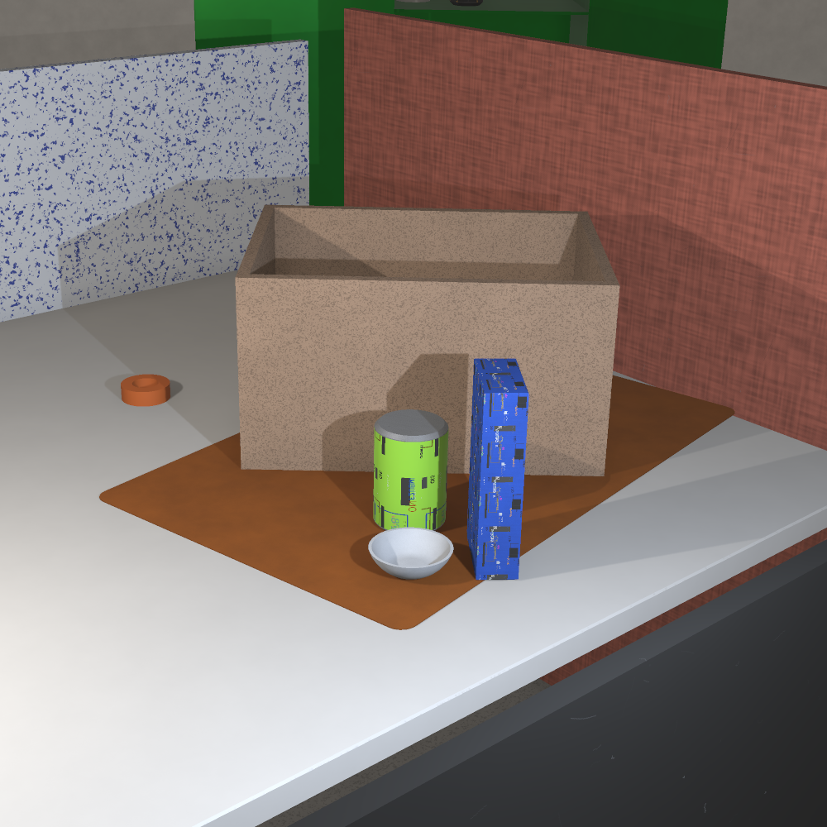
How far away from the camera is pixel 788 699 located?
41.54 inches

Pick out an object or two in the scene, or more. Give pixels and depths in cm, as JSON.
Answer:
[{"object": "bowl", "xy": [410, 552], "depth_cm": 134.9}]

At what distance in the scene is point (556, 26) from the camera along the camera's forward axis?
8.871 ft

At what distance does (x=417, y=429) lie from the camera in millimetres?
1363

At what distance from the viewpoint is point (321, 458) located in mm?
1522

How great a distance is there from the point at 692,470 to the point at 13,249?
3.268 ft

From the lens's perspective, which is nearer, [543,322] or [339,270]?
[543,322]

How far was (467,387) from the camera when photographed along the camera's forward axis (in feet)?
4.884

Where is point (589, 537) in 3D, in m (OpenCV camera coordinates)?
(0.177, 0.125, 1.399)

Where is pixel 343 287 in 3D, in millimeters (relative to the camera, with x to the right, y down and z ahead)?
(-73, -131, 1445)

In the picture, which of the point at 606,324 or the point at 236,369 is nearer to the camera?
the point at 606,324

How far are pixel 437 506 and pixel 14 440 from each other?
1.721 feet

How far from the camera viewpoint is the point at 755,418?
1799 millimetres

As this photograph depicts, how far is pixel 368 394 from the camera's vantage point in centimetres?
149.2

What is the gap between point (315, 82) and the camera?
8.249 feet

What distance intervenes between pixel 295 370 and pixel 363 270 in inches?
11.59

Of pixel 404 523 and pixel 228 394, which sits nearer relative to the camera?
pixel 404 523

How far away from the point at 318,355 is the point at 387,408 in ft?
0.313
